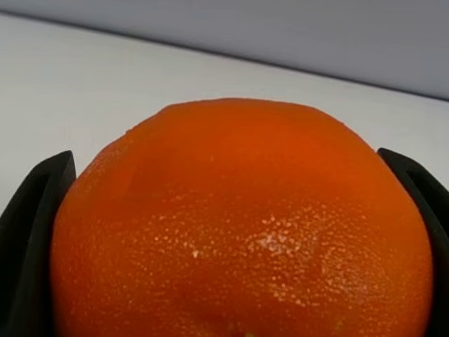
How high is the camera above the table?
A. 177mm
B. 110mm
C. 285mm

C.

